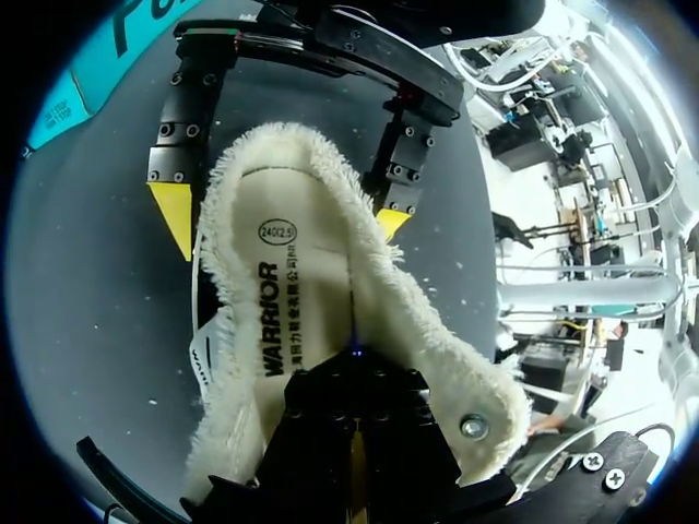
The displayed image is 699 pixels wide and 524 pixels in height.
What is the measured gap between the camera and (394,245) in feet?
0.499

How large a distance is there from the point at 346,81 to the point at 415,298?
184 mm

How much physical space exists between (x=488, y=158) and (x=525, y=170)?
116.1cm

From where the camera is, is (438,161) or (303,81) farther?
(438,161)

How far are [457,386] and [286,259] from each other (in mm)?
85

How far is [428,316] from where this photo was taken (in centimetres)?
8.2

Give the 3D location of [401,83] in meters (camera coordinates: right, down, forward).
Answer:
(0.019, -0.080, 0.074)

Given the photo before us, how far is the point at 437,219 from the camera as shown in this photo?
0.175 meters

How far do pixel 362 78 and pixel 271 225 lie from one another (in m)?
0.171

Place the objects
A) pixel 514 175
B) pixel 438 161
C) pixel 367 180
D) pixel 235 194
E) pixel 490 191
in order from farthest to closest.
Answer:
pixel 514 175, pixel 490 191, pixel 438 161, pixel 367 180, pixel 235 194

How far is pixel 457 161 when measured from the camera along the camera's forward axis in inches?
7.96

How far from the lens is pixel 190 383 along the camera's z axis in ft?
0.287

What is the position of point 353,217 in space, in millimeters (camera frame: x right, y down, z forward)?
(-1, -21, 96)

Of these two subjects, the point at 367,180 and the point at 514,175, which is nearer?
the point at 367,180

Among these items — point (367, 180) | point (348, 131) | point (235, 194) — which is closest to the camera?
point (235, 194)

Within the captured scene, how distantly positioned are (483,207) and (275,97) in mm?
221

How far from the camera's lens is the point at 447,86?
0.076 m

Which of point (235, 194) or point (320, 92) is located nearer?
point (235, 194)

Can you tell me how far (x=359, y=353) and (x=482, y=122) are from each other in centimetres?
204.7

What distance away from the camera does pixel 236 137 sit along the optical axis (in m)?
0.108

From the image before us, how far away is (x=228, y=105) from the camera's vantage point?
104 millimetres

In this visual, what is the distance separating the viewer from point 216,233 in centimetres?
7.9

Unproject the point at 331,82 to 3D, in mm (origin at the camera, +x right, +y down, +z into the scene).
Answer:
(-20, -150, 141)
